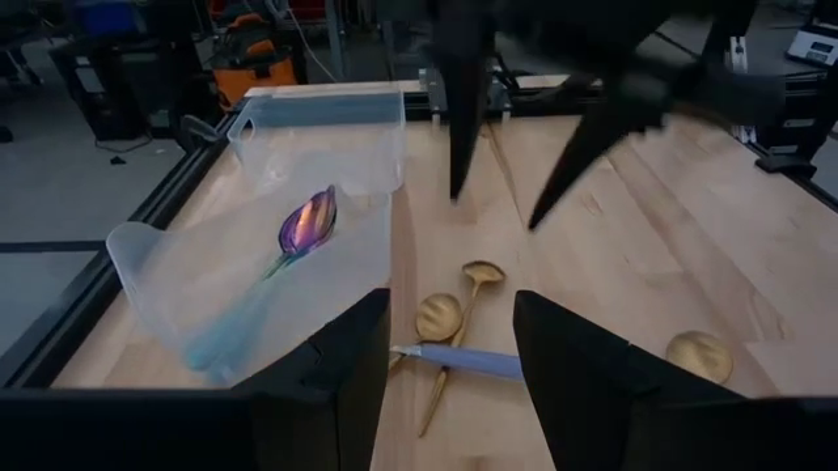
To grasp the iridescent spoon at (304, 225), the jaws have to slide left.
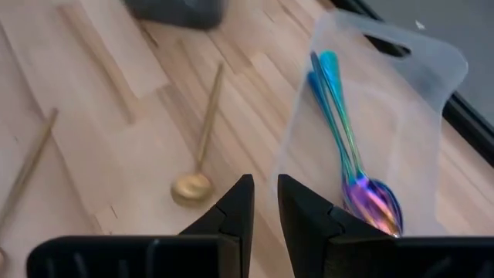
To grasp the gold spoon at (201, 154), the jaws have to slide left.
